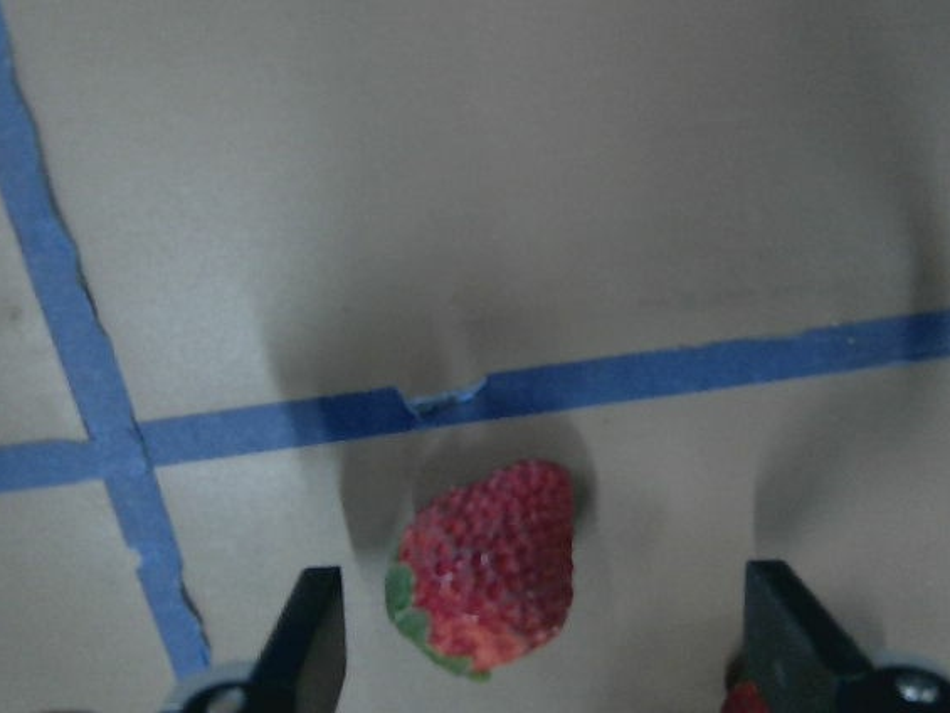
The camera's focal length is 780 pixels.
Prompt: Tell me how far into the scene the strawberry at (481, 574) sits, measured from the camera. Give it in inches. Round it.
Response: 5 inches

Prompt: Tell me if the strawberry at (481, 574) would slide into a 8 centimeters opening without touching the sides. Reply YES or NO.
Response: YES

